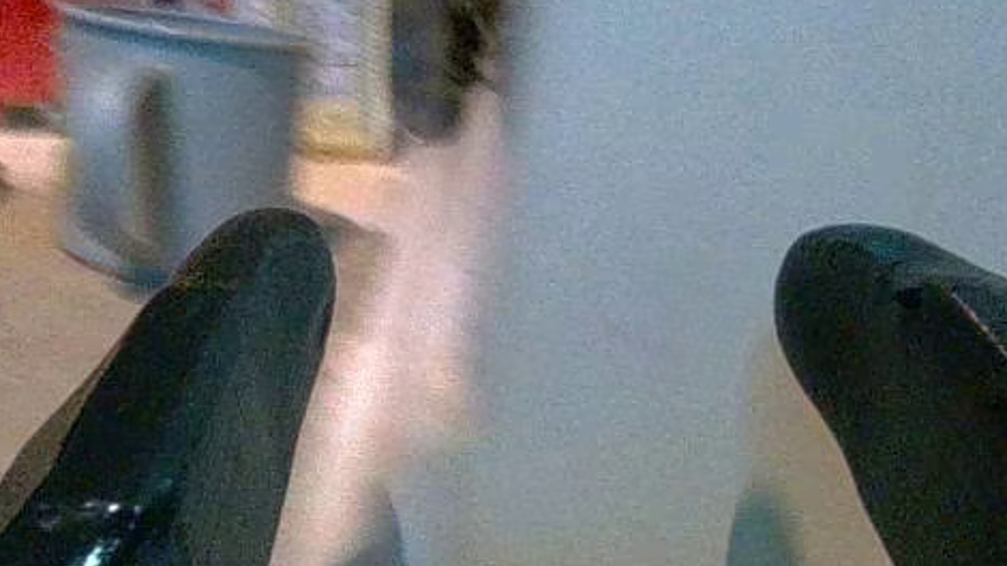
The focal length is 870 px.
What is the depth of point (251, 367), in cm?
7.2
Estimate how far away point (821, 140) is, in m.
0.122
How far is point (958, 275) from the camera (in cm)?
7.8
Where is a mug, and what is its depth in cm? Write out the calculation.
Location: (178, 97)
Opposite edges: (70, 139), (288, 158)
Size in pixels = √((288 − 70)² + (158 − 139)²) = 219 px
Actual size ≈ 6.4 cm
Depth = focal length × actual size ÷ size in pixels = 870 × 6.4 ÷ 219 = 25.4 cm
